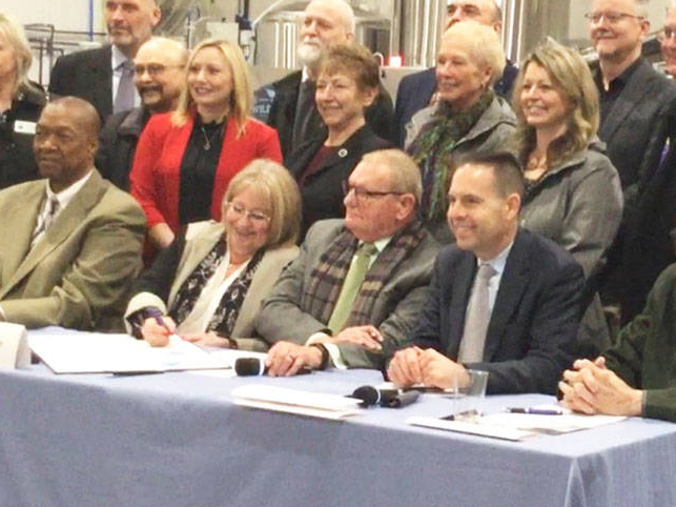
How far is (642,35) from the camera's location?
161 inches

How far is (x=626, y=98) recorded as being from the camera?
4.09 m

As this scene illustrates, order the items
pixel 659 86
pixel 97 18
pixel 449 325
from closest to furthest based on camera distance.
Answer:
pixel 449 325
pixel 659 86
pixel 97 18

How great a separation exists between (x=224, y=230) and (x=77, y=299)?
41 centimetres

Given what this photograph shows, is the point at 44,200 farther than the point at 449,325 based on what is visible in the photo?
Yes

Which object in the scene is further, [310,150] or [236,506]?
[310,150]

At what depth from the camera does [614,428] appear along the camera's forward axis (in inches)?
111

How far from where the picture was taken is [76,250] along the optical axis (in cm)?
404

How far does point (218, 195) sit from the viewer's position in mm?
4247

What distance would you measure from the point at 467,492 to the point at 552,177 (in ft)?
3.75

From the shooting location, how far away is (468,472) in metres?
2.68

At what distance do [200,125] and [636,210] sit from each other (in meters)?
1.29

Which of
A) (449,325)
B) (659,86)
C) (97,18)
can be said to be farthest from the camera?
(97,18)

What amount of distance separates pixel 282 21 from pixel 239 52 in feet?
16.1

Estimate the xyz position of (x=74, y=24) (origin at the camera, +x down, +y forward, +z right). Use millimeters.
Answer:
(-1603, 10991, -1844)

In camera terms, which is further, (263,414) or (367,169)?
(367,169)

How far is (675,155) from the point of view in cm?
369

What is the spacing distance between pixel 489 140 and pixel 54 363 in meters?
1.27

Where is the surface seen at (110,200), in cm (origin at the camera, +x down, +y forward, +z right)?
(-14, 406, -59)

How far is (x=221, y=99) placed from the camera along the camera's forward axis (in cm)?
429

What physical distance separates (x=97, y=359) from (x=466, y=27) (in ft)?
4.24

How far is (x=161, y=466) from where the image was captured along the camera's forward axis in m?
3.10

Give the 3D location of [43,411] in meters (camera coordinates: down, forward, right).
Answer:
(0.33, 3.25, -0.61)
